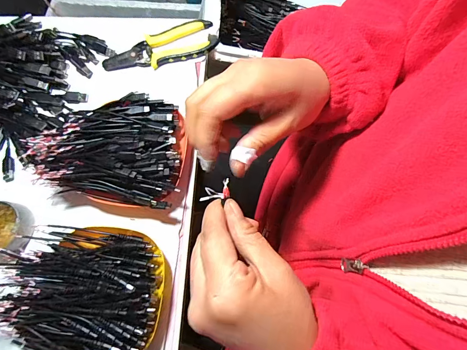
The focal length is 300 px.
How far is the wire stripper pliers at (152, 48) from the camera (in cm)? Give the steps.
Edges: (103, 67), (216, 35)
Real span parallel to the image plane ≈ 17.5 cm
Span in the image = √((216 - 103)² + (67 - 35)²) = 117 px
Depth = focal length × real span / span in the image = 300 × 17.5 / 117 = 44.9 cm
